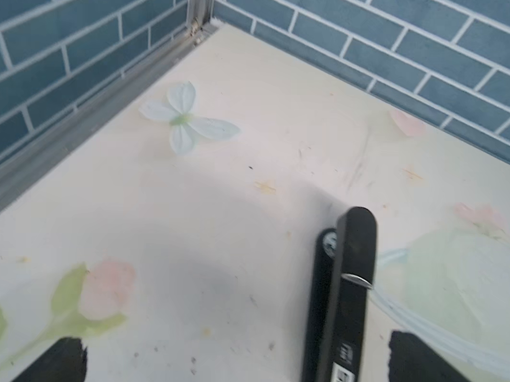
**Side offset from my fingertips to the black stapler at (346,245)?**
Best guess: 8.5 centimetres to the right.

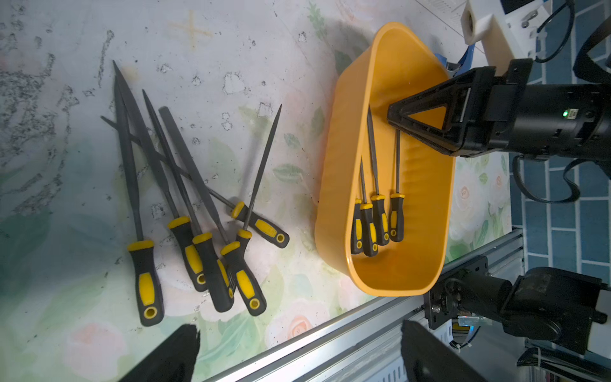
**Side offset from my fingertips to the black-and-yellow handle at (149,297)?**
Best guess: 11.2 centimetres to the left.

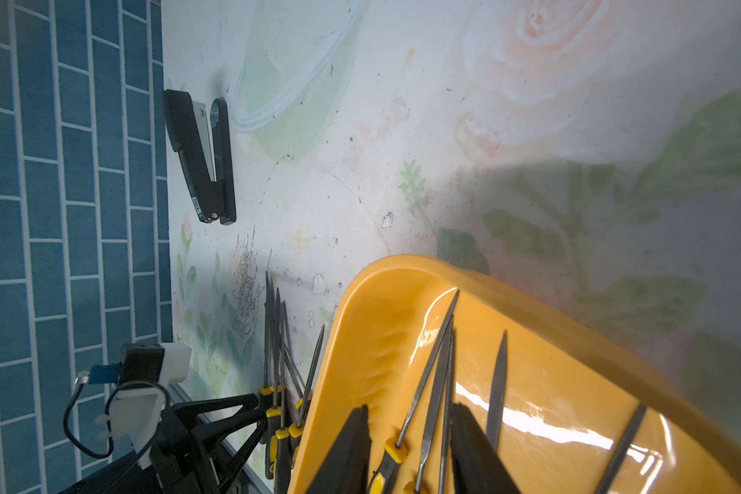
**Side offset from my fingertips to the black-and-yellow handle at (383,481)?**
Best guess: 1.3 centimetres to the left.

